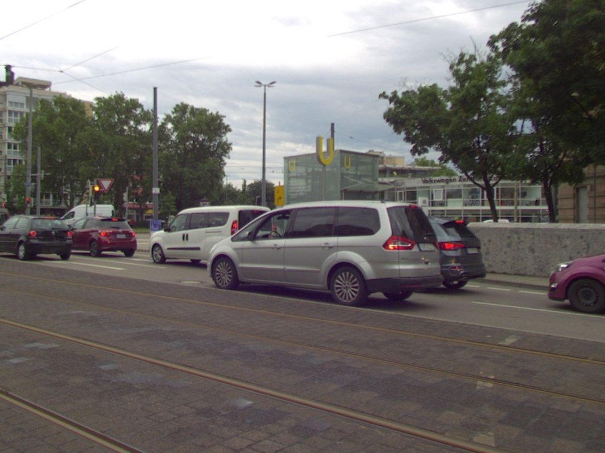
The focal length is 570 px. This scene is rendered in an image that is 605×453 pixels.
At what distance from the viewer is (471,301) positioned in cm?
1083

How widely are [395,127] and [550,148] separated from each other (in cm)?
895

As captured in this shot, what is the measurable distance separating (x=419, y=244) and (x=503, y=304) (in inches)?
101

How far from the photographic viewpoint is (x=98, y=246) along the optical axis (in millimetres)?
19792

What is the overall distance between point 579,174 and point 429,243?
81.1 feet

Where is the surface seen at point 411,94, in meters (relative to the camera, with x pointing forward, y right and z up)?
(39.03, 7.34, 8.74)

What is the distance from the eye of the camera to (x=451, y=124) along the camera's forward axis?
110 feet

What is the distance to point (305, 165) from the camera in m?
25.6

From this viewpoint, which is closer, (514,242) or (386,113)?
(514,242)

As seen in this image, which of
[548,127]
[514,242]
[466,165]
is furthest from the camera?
[466,165]

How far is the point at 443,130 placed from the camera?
1341 inches

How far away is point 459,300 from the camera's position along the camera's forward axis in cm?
1091

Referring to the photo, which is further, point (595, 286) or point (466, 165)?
point (466, 165)

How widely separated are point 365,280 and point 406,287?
66cm

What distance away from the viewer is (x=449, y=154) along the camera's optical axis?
35.7m

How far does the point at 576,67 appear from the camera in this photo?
75.4 feet

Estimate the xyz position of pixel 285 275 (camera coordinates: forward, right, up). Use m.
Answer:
(10.08, -0.31, -0.84)

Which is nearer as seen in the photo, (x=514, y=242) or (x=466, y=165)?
(x=514, y=242)

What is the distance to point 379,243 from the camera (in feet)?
29.6

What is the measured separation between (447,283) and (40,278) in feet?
29.1

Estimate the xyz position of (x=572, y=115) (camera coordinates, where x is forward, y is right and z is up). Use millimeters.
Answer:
(23720, 10666, 4338)

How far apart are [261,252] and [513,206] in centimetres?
6537

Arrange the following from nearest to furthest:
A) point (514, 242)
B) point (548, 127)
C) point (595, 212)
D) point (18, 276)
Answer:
1. point (18, 276)
2. point (514, 242)
3. point (548, 127)
4. point (595, 212)
